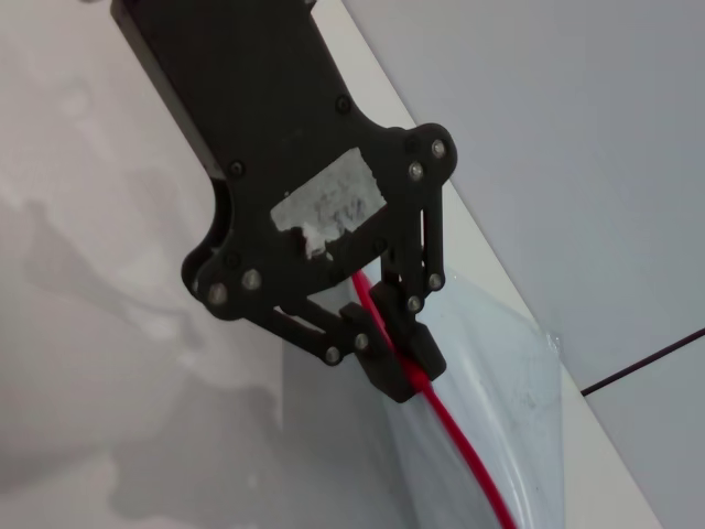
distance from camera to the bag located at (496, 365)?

0.414 meters

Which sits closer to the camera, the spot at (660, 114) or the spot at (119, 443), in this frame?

the spot at (119, 443)

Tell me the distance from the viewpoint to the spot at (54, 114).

0.327 meters

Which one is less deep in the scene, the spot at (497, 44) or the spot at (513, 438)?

the spot at (513, 438)

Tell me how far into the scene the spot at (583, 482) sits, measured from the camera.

0.402 meters

